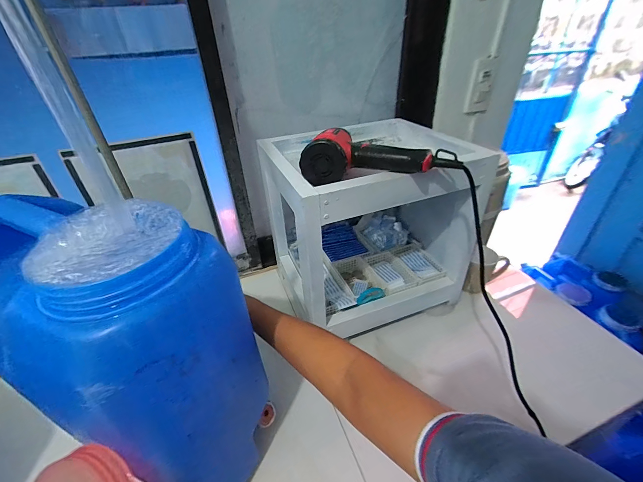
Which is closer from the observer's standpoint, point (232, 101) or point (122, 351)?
point (122, 351)

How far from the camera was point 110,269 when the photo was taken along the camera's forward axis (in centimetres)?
21.7

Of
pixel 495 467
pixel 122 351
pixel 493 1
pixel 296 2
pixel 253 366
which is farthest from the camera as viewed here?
pixel 493 1

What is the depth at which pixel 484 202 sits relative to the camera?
55.6cm

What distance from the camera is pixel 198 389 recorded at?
0.294 m

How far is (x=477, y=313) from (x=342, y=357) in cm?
45.3

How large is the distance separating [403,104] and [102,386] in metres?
0.814

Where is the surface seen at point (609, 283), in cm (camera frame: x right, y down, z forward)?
(136.5, 20.3, 143.9)

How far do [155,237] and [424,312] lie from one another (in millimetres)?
606

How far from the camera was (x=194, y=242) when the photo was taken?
0.284 metres

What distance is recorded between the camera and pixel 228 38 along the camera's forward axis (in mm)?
589

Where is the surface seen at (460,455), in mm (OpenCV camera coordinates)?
(96, 149, 210)

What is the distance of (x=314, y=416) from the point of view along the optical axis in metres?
0.515

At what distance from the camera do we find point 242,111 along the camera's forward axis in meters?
0.665

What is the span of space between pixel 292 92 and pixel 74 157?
457 millimetres

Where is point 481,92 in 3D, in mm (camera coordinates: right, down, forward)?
(399, -371, 756)

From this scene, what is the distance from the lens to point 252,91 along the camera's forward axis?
656 millimetres

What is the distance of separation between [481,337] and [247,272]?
585 millimetres

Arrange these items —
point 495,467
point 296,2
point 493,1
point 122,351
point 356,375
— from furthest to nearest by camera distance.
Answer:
1. point 493,1
2. point 296,2
3. point 356,375
4. point 122,351
5. point 495,467

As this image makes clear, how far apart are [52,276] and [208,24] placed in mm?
518

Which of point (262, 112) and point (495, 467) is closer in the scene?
point (495, 467)

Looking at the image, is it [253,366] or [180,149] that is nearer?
[253,366]

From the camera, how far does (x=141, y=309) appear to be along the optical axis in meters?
0.232
